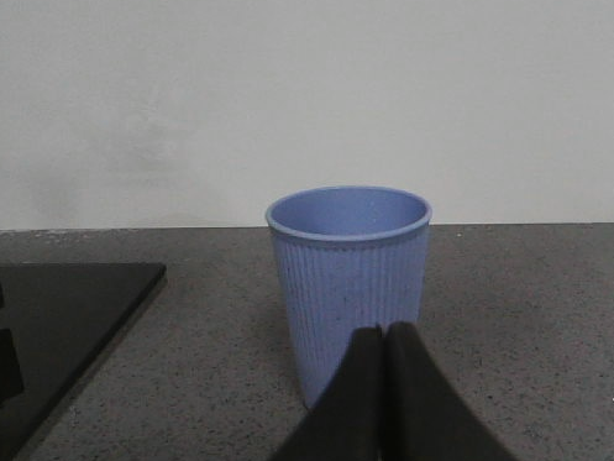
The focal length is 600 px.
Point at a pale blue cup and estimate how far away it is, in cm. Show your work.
Position in the image: (347, 287)
Endpoints: (285, 303), (423, 275)
Span in the image = √((423 − 285)² + (303 − 275)²) = 141 px
Real span ≈ 6.7 cm
Depth = focal length × real span ÷ span in the image = 600 × 6.7 ÷ 141 = 28.5 cm
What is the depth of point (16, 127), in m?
0.553
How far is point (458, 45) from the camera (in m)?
0.549
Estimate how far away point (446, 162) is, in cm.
57.7
